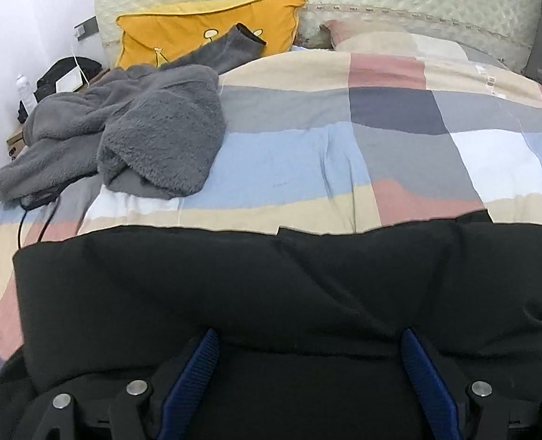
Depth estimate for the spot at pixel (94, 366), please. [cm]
10.3 centimetres
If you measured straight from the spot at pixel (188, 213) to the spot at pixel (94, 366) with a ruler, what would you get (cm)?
27.5 centimetres
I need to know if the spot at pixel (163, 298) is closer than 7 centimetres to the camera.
nope
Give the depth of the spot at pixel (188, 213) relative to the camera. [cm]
36.7 centimetres
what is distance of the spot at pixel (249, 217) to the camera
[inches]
13.7 inches
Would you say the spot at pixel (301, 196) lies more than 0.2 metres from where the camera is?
yep
